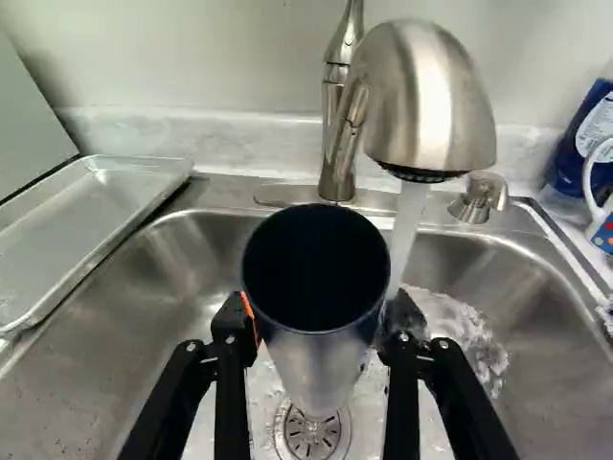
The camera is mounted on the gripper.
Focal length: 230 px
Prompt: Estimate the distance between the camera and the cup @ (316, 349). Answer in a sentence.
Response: The camera depth at the cup @ (316, 349) is 99mm.

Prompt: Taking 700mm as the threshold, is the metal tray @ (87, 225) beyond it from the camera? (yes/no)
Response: no

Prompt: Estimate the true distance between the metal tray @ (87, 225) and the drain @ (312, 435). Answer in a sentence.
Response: Between the metal tray @ (87, 225) and the drain @ (312, 435), the distance is 450mm.

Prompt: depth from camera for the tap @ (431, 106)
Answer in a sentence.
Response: From where the picture was taken, the tap @ (431, 106) is about 87mm away.

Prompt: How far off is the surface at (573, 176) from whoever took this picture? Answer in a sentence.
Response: The surface at (573, 176) is at a depth of 311mm.

